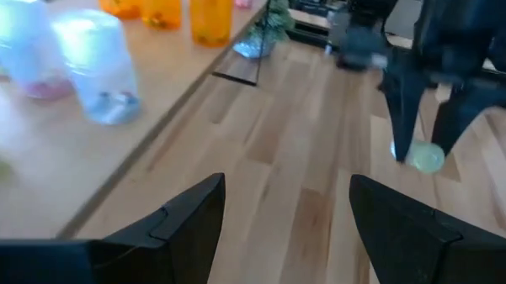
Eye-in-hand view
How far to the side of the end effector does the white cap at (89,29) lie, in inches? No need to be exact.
4 in left
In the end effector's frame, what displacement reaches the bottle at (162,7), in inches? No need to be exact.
5 in left, 3 in up, 8 in forward
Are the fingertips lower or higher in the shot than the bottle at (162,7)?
Lower
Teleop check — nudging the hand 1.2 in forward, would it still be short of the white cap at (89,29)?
Yep
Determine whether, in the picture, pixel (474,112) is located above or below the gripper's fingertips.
Above
